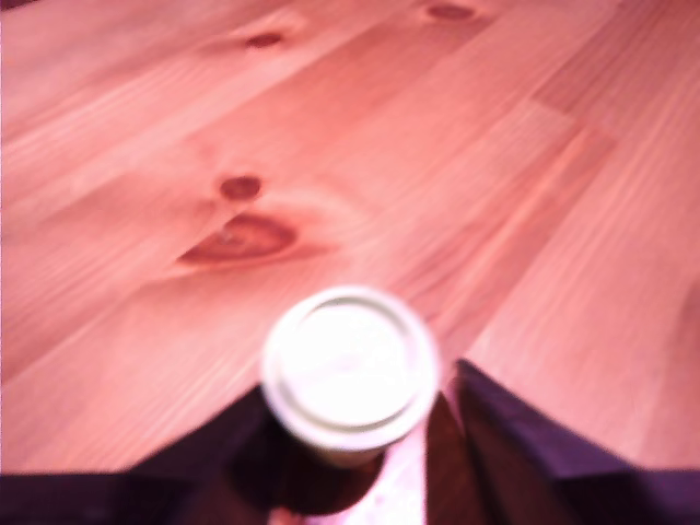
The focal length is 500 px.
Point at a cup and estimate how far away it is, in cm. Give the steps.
Pixel: (351, 363)
Opposite edges: (282, 424), (417, 316)
Size in the image = √((417 - 282)² + (424 - 316)²) = 173 px
True size ≈ 3.6 cm
Distance = focal length × true size / size in the image = 500 × 3.6 / 173 = 10.4 cm
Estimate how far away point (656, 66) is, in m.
0.263
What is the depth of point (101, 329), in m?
0.148
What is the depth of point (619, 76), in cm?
25.4
